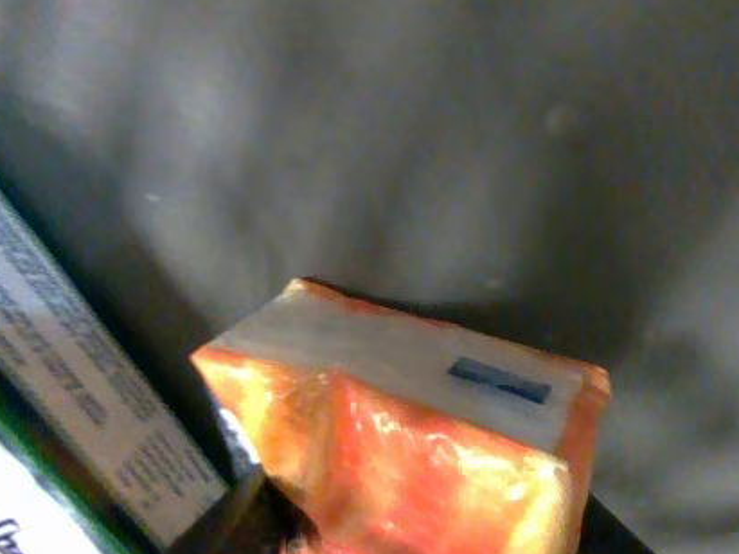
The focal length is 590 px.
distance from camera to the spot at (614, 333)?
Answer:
9.4 cm
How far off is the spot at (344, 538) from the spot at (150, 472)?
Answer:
4.0 cm
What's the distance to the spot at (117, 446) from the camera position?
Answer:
9.7 cm
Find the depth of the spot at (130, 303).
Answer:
10.5 cm
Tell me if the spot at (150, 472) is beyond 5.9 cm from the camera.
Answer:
yes
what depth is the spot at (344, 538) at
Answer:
7.8 cm
